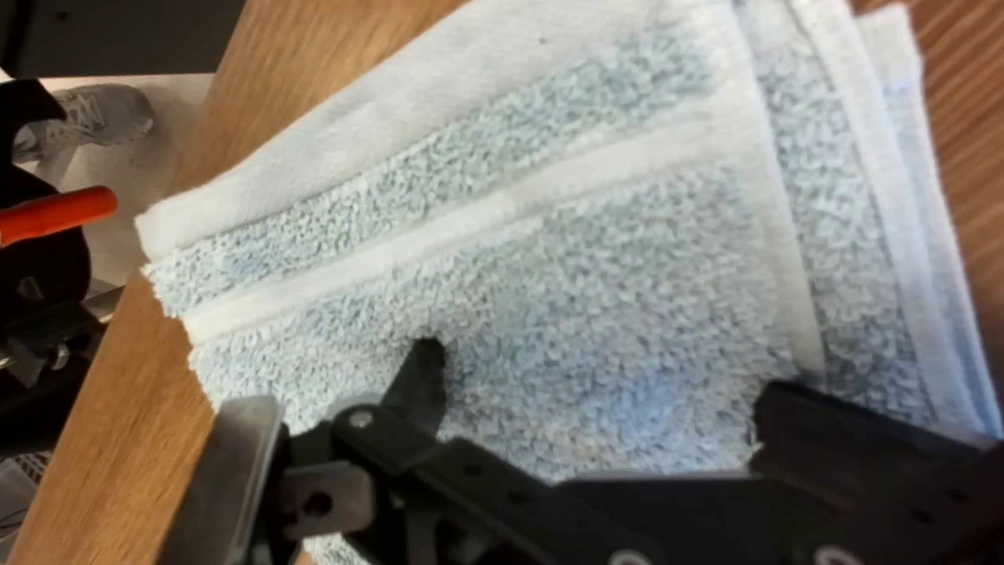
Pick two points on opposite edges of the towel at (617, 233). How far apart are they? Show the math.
Physical span ≈ 20.2 cm
Edge pixels: (150, 262), (946, 213)
Span in the image = √((946 − 150)² + (262 − 213)²) = 798 px
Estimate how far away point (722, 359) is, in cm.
12.7
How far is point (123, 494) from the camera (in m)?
0.237
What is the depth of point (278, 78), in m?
0.154
